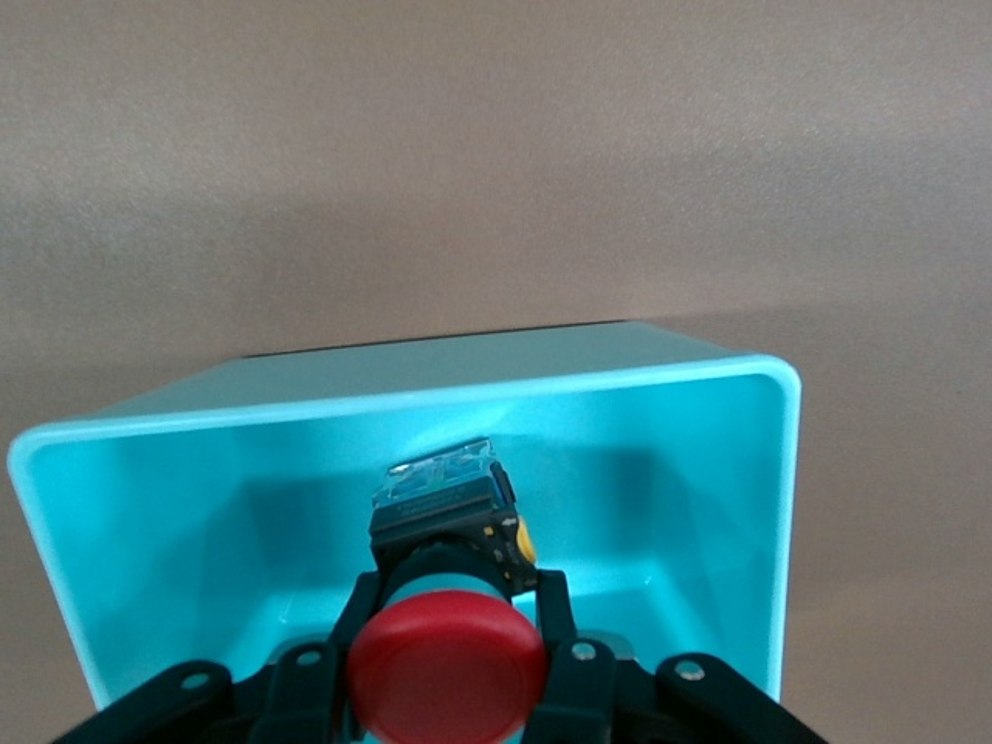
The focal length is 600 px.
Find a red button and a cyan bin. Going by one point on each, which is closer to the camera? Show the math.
Red button: pixel (447, 671), depth ~ 11.1 cm
Cyan bin: pixel (730, 464), depth ~ 13.4 cm
Depths: 11.1 < 13.4
Closer to the camera: red button
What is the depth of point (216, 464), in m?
0.168
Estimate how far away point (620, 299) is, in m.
0.175
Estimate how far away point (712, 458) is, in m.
0.144
